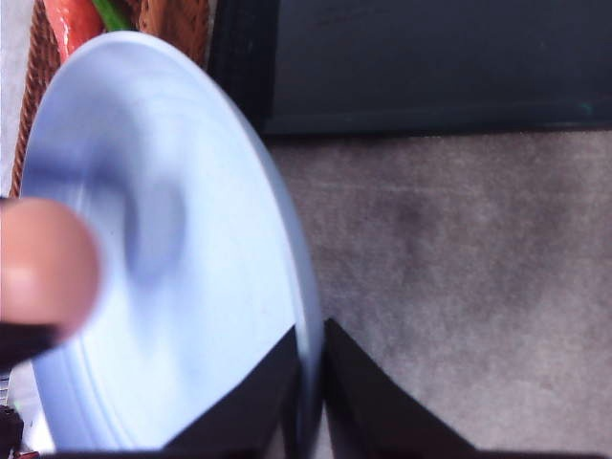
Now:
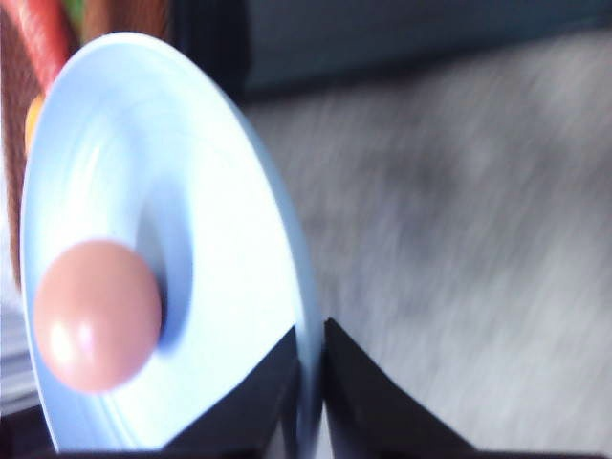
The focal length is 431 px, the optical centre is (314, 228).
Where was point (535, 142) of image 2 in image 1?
[538, 204]
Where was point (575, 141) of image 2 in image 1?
[572, 207]
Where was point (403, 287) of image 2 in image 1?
[408, 319]
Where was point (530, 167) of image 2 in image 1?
[533, 225]
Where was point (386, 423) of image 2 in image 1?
on the gripper
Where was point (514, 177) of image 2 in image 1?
[519, 232]
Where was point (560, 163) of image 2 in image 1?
[559, 224]
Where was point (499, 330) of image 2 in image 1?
[494, 364]
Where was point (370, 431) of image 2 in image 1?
on the gripper
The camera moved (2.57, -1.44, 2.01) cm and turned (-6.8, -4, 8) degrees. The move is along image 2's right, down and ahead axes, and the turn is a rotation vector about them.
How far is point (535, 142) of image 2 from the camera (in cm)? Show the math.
Same point in image 1: (538, 204)
Lens distortion: small
Corrected for the turn = (538, 204) rotated by (6.8, 4, -8) degrees = (573, 115)
Shift in x = 573 - 535 = 38 px
Pixels from centre = 573 - 314 = 259 px
Depth = (focal length * move right - pixels from centre * move ahead) / shift = (431 * 2.57 - 259 * 2.01) / 38 = (1107.67 - 520.59) / 38 = 587.08 / 38 = 15.4 cm
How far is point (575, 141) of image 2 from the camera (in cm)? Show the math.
Same point in image 1: (572, 207)
Lens distortion: small
Corrected for the turn = (572, 207) rotated by (6.8, 4, -8) degrees = (610, 113)
Shift in x = 610 - 575 = 35 px
Pixels from centre = 610 - 314 = 296 px
Depth = (focal length * move right - pixels from centre * move ahead) / shift = (431 * 2.57 - 296 * 2.01) / 35 = (1107.67 - 594.96) / 35 = 512.71 / 35 = 14.6 cm
